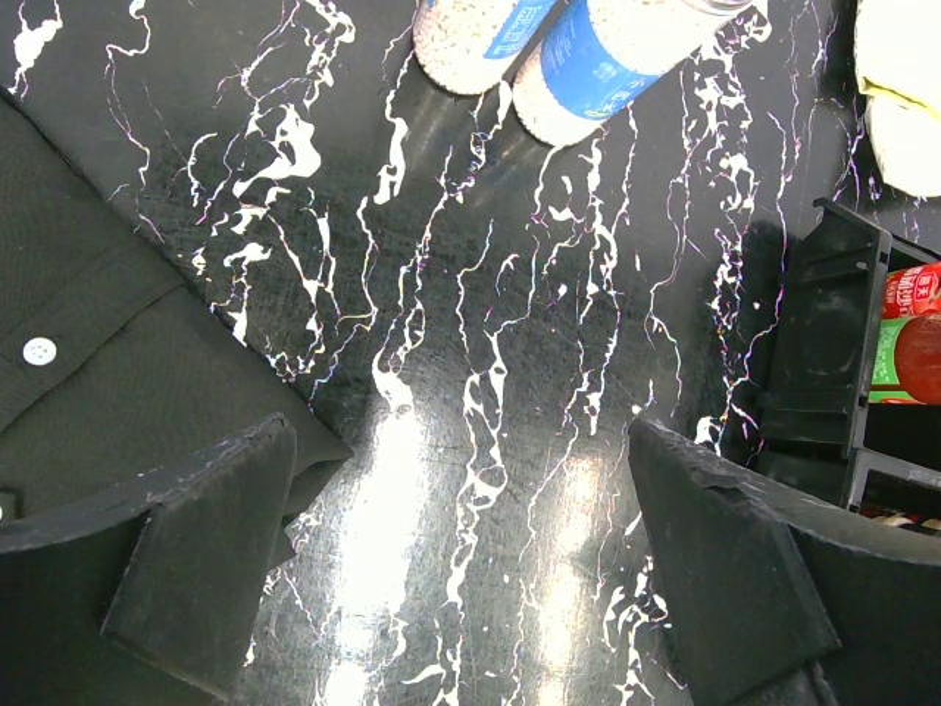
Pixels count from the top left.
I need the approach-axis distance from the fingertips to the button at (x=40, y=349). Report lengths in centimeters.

7.2cm or so.

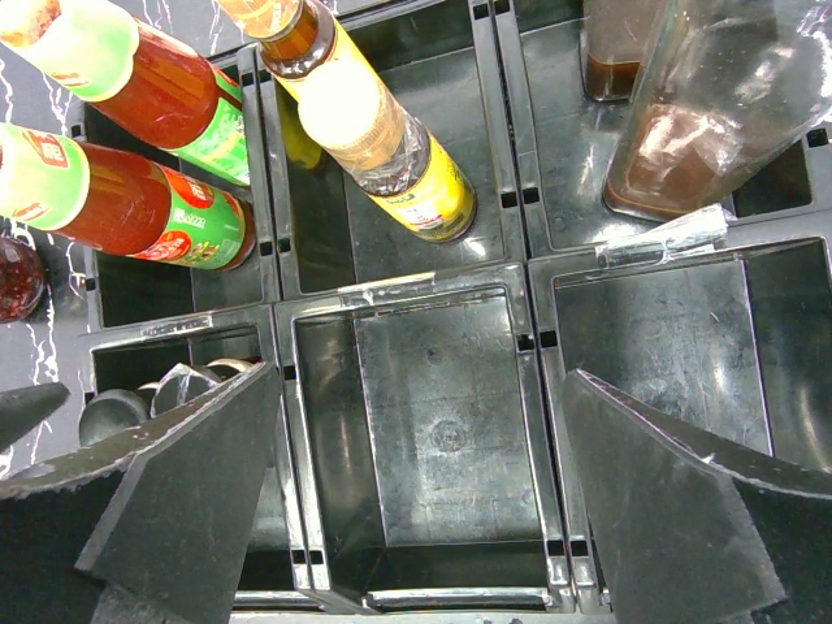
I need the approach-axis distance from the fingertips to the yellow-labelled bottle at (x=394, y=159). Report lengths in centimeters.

8.4cm or so.

